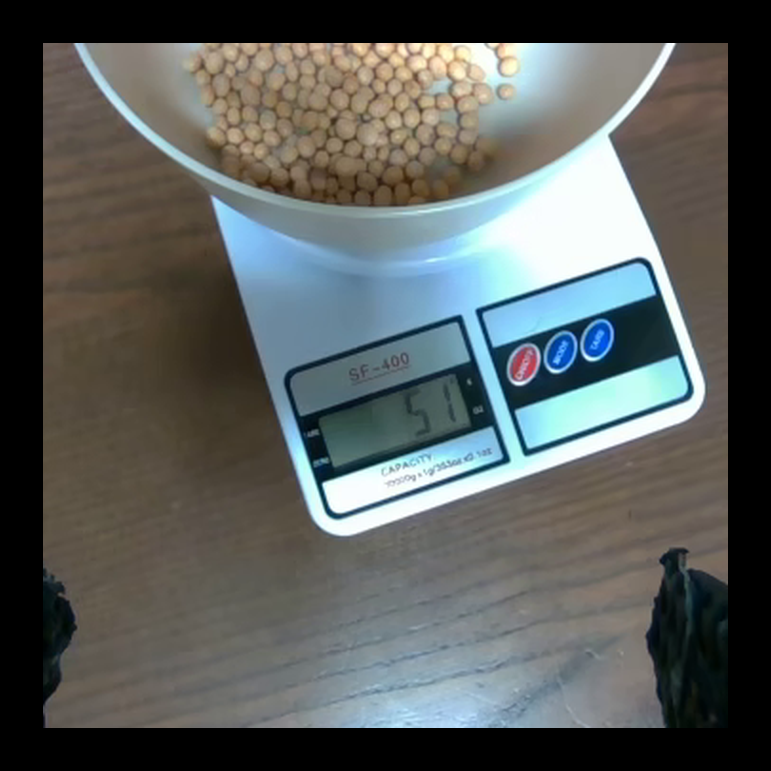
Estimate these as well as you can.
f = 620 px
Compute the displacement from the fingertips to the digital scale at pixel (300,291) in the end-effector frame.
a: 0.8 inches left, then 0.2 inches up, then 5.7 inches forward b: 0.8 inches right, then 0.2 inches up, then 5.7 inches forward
a: 0.8 inches left, then 0.2 inches up, then 5.7 inches forward
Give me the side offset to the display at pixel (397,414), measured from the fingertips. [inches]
0.5 inches right
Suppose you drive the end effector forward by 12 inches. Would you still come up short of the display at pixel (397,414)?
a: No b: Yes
a: No
